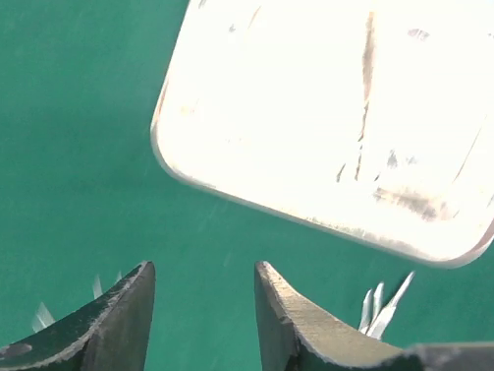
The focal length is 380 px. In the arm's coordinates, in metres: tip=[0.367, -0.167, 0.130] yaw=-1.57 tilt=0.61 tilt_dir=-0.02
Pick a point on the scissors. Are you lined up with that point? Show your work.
Scissors: pixel (373, 323)
Where the gripper would land if it went straight down: (208, 202)
Error right in the picture ≈ 0.125 m
Error up in the picture ≈ -0.094 m
Picture right, in the arm's axes = (cos(yaw), sin(yaw)) = (cos(-1.57), sin(-1.57)) = (0.001, -1.000)
Picture up, in the arm's axes = (-sin(yaw), cos(yaw)) = (1.000, 0.001)
Move = error right * picture right + error up * picture up = 0.125 * (0.001, -1.000) + (-0.094) * (1.000, 0.001) = (-0.094, -0.125) m
Goal = tip + move = (0.367, -0.167) + (-0.094, -0.125) = (0.273, -0.292) m
Distance to move = sqrt((-0.094)^2 + (-0.125)^2) = 0.156 m
Lined up (within 0.02 m)? 0.156 >= 0.02, so no
